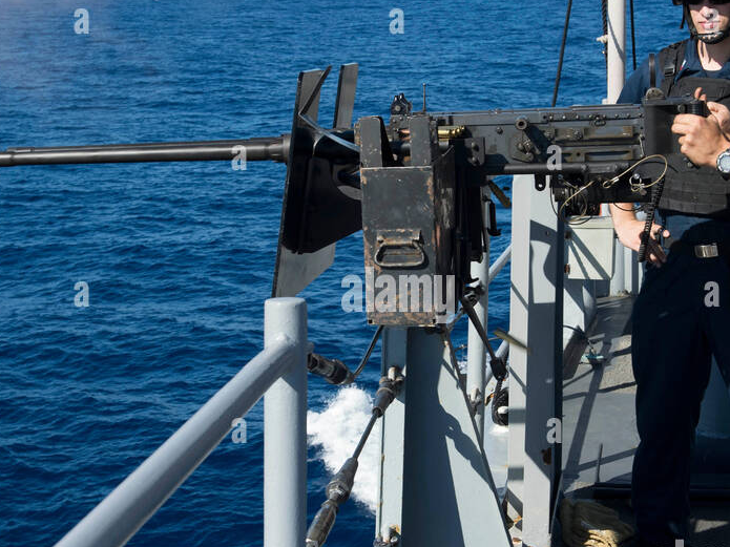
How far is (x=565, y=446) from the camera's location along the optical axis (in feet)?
19.5

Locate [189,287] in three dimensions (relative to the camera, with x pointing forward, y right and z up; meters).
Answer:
(28.65, -3.90, -0.31)

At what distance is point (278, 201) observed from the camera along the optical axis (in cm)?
3870

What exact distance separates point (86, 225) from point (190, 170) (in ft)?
35.5

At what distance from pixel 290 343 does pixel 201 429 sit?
18.9 inches

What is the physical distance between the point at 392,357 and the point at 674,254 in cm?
116

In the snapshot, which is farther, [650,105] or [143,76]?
[143,76]

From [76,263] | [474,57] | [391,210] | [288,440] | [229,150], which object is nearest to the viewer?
[288,440]

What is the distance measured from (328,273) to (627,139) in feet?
86.2

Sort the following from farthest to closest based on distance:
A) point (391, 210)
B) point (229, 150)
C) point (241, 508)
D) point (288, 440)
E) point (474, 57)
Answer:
point (474, 57), point (241, 508), point (229, 150), point (391, 210), point (288, 440)

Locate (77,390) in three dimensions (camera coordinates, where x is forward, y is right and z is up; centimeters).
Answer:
(2259, -506, -205)

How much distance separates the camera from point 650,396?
14.8 ft

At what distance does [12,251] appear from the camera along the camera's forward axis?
113 ft

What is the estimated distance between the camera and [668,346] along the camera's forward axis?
4416mm

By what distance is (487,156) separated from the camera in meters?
4.02

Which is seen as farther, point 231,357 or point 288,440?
point 231,357

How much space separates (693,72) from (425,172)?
60.5 inches

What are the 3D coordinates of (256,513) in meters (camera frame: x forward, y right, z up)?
(17.08, -1.45, -3.22)

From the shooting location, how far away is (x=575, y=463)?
5.65 metres

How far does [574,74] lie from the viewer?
57.5 m

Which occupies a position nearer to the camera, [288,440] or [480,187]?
[288,440]

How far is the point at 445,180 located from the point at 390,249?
1.03 ft

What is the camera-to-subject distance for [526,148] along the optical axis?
4.09 metres
